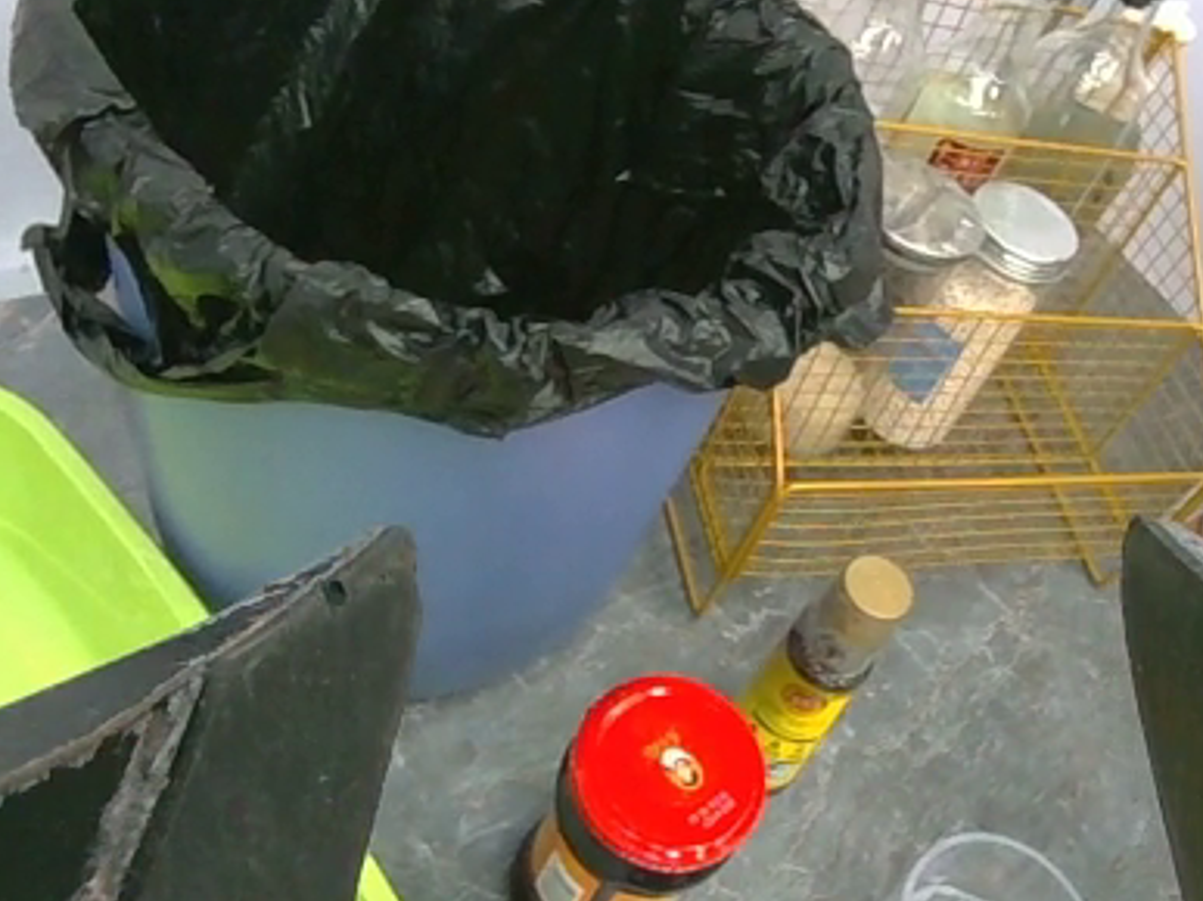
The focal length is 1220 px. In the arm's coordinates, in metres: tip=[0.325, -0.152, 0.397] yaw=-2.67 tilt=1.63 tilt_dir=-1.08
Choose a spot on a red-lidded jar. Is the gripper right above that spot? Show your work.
Red-lidded jar: at (657, 803)
Spot straight below the gripper: below the picture
Error right in the picture ≈ 0.041 m
Error up in the picture ≈ 0.089 m
Picture right, in the arm's axes = (cos(yaw), sin(yaw)) = (cos(-2.67), sin(-2.67)) = (-0.891, -0.454)
Picture up, in the arm's axes = (-sin(yaw), cos(yaw)) = (0.454, -0.891)
Move = error right × picture right + error up × picture up = 0.041 × (-0.891, -0.454) + 0.089 × (0.454, -0.891) = (0.004, -0.098) m
New position = tip + move = (0.325, -0.152) + (0.004, -0.098) = (0.329, -0.250) m
Distance to move = √(0.004² + (-0.098)²) = 0.098 m
Lined up (within 0.02 m)? 0.098 ≥ 0.02, so no
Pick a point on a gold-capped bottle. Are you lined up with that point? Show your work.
Gold-capped bottle: at (797, 700)
Spot straight below the gripper: below the picture
Error right in the picture ≈ 0.105 m
Error up in the picture ≈ 0.163 m
Picture right, in the arm's axes = (cos(yaw), sin(yaw)) = (cos(-2.67), sin(-2.67)) = (-0.891, -0.454)
Picture up, in the arm's axes = (-sin(yaw), cos(yaw)) = (0.454, -0.891)
Move = error right × picture right + error up × picture up = 0.105 × (-0.891, -0.454) + 0.163 × (0.454, -0.891) = (-0.020, -0.193) m
New position = tip + move = (0.325, -0.152) + (-0.020, -0.193) = (0.305, -0.345) m
Distance to move = √((-0.020)² + (-0.193)²) = 0.194 m
Lined up (within 0.02 m)? 0.194 ≥ 0.02, so no
